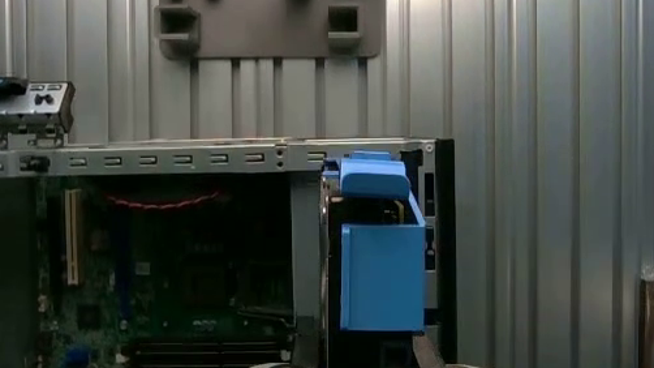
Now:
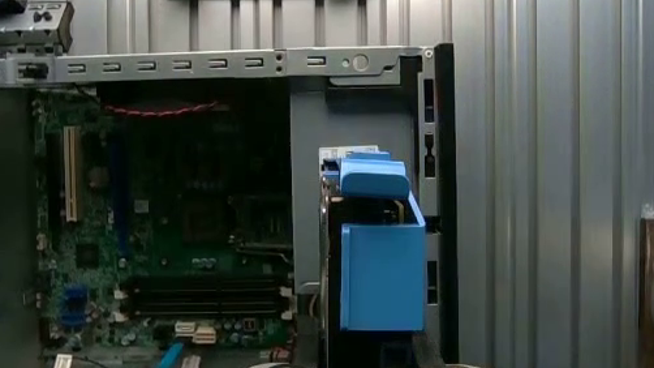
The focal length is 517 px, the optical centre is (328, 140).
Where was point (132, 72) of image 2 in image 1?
[133, 166]
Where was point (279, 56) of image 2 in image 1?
[280, 151]
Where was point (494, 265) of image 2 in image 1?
[494, 325]
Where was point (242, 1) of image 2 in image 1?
[243, 62]
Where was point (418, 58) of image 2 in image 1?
[419, 151]
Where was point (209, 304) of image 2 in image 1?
[210, 366]
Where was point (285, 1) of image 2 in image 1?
[286, 62]
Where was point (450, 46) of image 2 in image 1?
[450, 138]
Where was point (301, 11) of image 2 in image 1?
[302, 71]
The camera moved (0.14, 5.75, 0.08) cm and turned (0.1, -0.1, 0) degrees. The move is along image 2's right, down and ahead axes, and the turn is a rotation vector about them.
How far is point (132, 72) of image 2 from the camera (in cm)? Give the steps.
Match in image 1: (133, 166)
Lens distortion: small
Without the rotation = (133, 166) rotated by (-0.1, 0.1, 0) degrees = (134, 167)
Shift in y = 167 - 72 = 95 px
Pixels from centre = 167 - 140 = 27 px
Depth = (focal length × move down - pixels from centre × move ahead) / shift = (517 × 5.75 - 27 × 0.08) / 95 = (2972.75 - 2.16) / 95 = 2970.59 / 95 = 31.3 cm
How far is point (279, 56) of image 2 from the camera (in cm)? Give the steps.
Match in image 1: (280, 151)
Lens distortion: small
Without the rotation = (280, 151) rotated by (-0.1, 0.1, 0) degrees = (281, 152)
Shift in y = 152 - 56 = 96 px
Pixels from centre = 152 - 140 = 12 px
Depth = (focal length × move down - pixels from centre × move ahead) / shift = (517 × 5.75 - 12 × 0.08) / 96 = (2972.75 - 0.96) / 96 = 2971.79 / 96 = 31.0 cm
